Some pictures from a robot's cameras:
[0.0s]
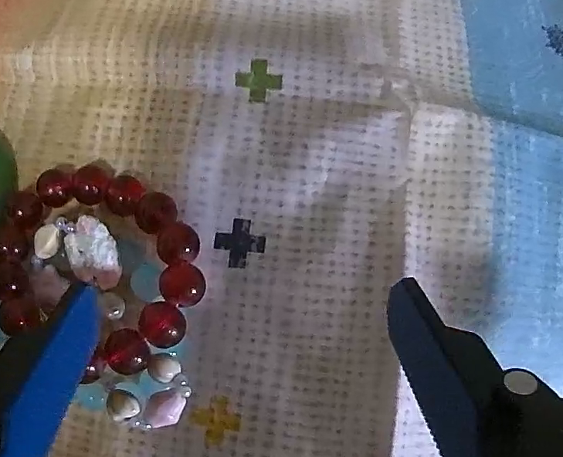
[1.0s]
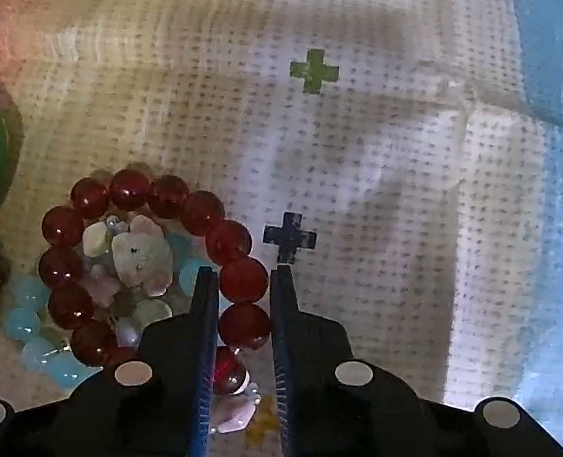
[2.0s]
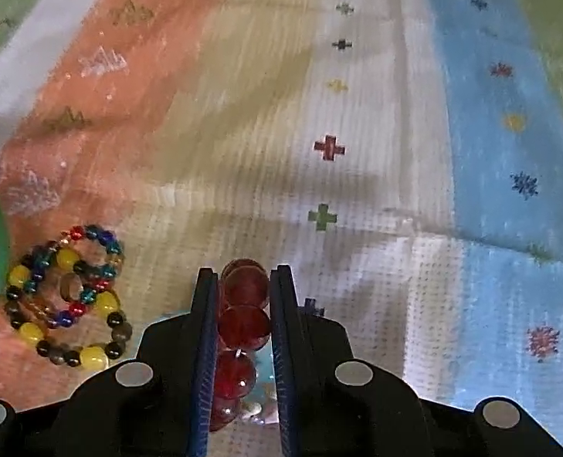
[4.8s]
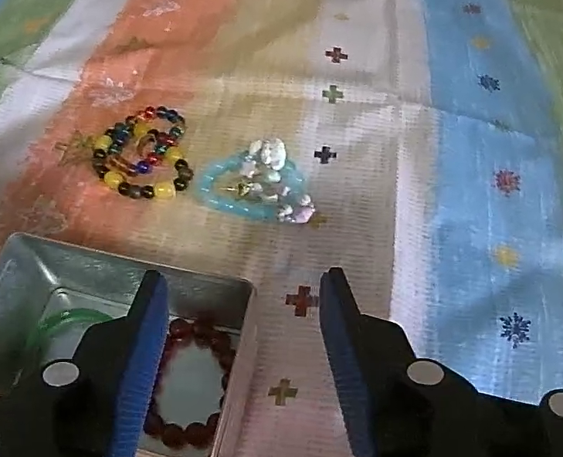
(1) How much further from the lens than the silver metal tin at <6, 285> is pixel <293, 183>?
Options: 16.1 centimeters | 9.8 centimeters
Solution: 9.8 centimeters
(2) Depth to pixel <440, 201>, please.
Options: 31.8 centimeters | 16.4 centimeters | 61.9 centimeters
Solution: 31.8 centimeters
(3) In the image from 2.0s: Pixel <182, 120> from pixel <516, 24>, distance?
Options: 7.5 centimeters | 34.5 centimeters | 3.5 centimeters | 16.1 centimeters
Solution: 34.5 centimeters
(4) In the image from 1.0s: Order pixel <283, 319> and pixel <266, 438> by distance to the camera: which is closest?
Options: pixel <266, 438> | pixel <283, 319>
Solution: pixel <283, 319>
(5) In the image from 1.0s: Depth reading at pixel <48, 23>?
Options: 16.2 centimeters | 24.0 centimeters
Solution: 16.2 centimeters
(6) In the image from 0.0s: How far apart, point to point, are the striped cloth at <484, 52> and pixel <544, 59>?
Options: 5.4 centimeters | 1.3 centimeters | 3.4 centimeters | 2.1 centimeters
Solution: 3.4 centimeters
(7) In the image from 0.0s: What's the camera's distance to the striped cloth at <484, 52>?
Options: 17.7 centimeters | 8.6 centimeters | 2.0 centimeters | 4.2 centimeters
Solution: 17.7 centimeters
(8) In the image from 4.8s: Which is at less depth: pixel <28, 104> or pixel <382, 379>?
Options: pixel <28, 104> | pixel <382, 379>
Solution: pixel <382, 379>
